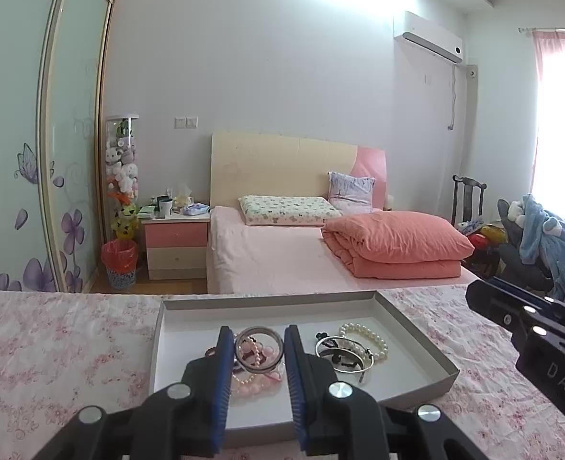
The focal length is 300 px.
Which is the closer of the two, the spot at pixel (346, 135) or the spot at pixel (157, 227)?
the spot at pixel (157, 227)
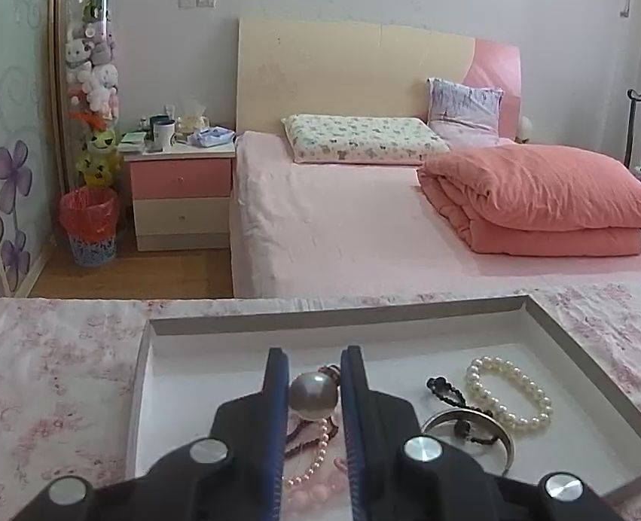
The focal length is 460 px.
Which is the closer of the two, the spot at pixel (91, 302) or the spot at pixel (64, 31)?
the spot at pixel (91, 302)
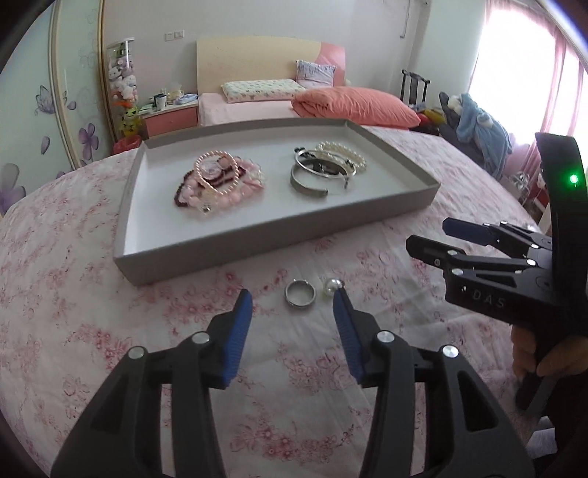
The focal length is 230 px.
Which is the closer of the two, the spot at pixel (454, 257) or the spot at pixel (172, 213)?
the spot at pixel (454, 257)
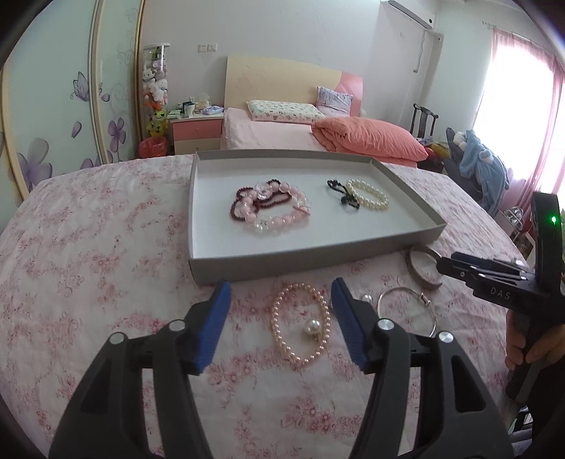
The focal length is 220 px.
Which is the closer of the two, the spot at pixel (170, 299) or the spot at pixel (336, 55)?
the spot at pixel (170, 299)
